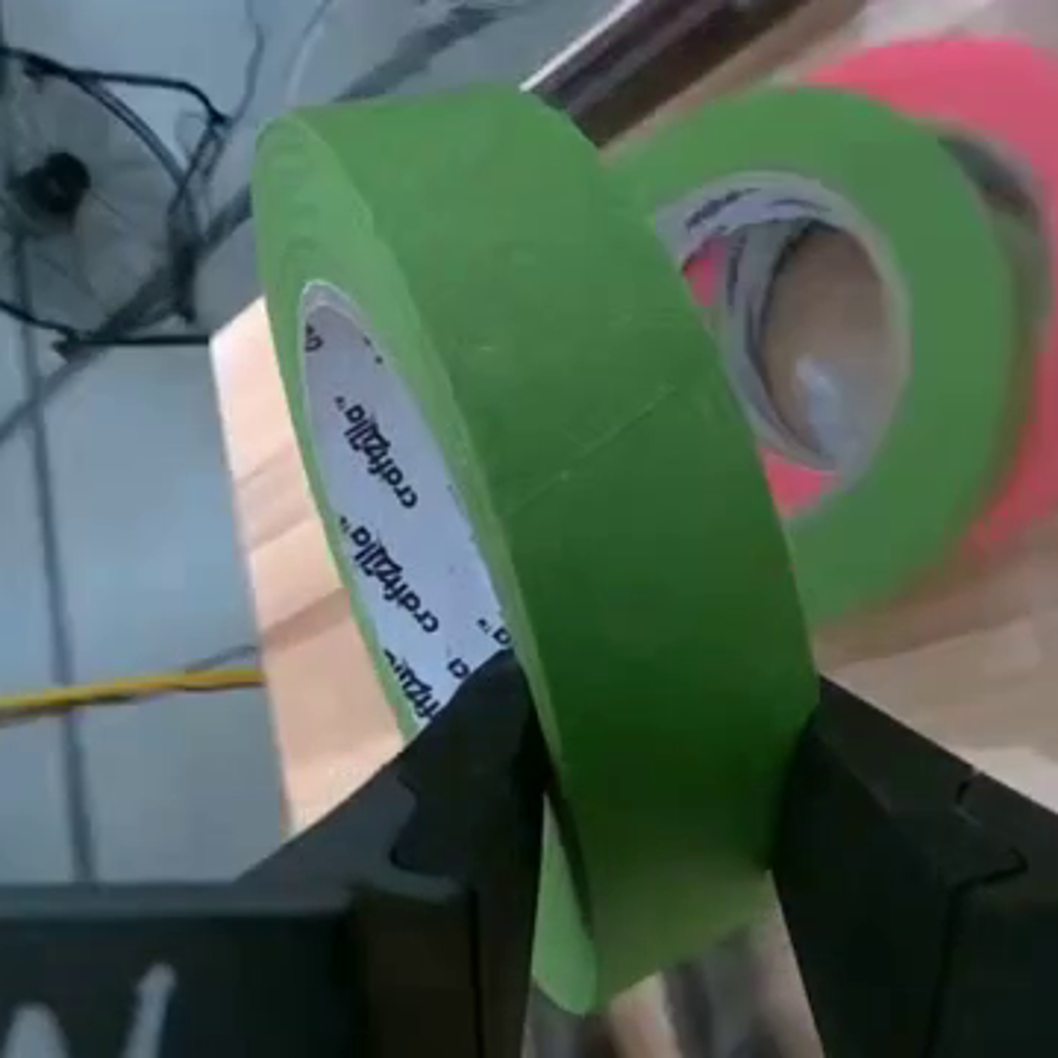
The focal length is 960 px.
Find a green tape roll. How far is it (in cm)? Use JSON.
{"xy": [533, 465], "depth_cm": 8.2}
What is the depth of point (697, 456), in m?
0.085
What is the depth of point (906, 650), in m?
0.242
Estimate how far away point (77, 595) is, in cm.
211.1
